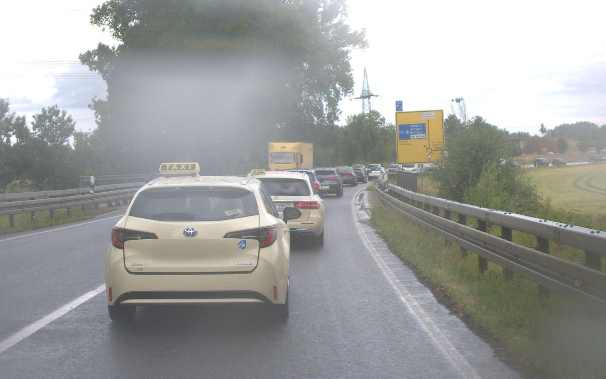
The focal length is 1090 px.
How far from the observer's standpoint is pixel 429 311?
11633 mm

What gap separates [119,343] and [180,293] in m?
0.75

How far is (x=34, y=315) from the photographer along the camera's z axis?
1121 cm

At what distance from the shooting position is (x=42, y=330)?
403 inches

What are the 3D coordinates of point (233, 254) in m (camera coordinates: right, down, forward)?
(-0.62, 0.58, 9.74)

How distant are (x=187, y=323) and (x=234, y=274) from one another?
817mm

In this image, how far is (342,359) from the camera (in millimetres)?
8702

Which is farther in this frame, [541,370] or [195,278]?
[195,278]

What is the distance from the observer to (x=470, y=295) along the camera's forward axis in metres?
12.6

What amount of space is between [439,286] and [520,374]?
224 inches

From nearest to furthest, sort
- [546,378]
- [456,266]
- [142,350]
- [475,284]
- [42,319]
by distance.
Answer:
1. [546,378]
2. [142,350]
3. [42,319]
4. [475,284]
5. [456,266]

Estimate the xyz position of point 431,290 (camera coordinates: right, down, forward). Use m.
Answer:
(1.62, 1.26, 13.74)

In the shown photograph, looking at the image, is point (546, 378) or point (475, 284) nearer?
point (546, 378)

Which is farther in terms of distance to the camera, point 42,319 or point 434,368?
point 42,319

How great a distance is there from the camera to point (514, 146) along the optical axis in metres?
33.0

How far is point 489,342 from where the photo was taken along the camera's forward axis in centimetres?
957

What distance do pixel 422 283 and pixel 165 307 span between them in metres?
5.82

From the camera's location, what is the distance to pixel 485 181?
3321 centimetres

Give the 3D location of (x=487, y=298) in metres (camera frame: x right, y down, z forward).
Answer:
(2.08, 1.22, 12.29)

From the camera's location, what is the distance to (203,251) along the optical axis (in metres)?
9.71

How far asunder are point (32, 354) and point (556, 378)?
4177 mm

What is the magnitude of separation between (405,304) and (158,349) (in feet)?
12.8

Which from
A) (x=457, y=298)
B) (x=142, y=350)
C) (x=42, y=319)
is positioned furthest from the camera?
(x=457, y=298)
